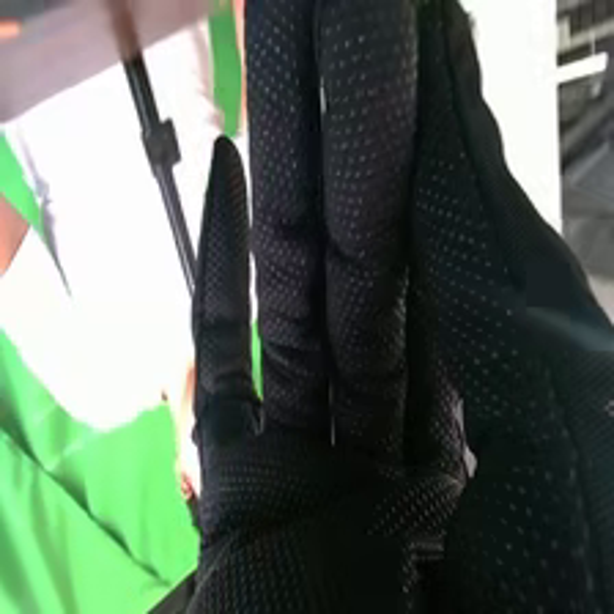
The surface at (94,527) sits 1161 mm from the camera.
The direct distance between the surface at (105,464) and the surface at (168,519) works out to 262 mm.
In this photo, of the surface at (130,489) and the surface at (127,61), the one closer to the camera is the surface at (127,61).
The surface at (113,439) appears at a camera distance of 1135 mm.
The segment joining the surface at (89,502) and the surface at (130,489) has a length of 135 mm.
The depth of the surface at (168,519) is 1235 mm.
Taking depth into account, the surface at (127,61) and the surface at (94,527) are 1189 mm apart.
